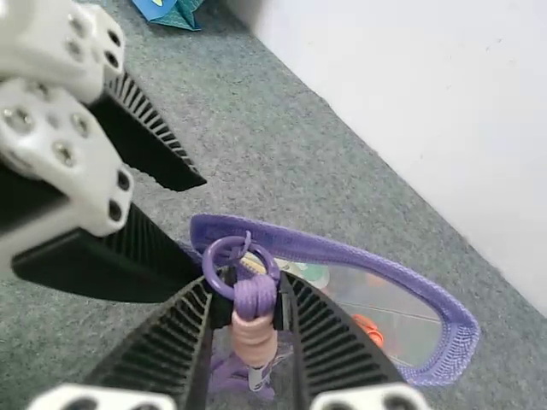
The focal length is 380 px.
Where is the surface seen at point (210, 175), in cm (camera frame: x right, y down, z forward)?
(-7.5, -3.2, 40.8)

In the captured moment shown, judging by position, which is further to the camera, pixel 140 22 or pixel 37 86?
pixel 140 22

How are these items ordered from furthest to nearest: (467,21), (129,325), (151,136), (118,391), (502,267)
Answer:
(502,267), (467,21), (129,325), (151,136), (118,391)

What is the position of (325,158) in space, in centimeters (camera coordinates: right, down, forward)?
(5.6, -6.0, 48.8)

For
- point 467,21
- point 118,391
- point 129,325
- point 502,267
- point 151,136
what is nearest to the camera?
point 118,391

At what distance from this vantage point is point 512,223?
1.466 feet

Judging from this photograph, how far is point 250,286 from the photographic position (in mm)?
115

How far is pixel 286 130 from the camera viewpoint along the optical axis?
495mm

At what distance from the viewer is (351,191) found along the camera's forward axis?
1.533ft

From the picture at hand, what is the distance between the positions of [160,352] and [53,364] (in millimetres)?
231

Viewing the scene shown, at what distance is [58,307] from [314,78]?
43.7 cm

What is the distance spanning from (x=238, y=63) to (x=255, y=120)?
0.378 feet

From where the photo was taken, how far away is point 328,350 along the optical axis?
91mm

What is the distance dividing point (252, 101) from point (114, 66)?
1.350ft

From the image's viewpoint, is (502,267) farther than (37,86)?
Yes

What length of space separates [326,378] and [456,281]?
0.406 m

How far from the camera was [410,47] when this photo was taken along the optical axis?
1.476 ft

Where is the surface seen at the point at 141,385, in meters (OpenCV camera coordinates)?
(-0.028, 0.035, 0.076)

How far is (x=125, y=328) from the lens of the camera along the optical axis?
29.2 centimetres

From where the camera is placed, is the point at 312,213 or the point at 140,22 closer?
the point at 312,213

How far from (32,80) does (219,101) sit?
421mm

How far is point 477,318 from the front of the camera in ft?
1.366

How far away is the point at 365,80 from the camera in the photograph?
1.668ft
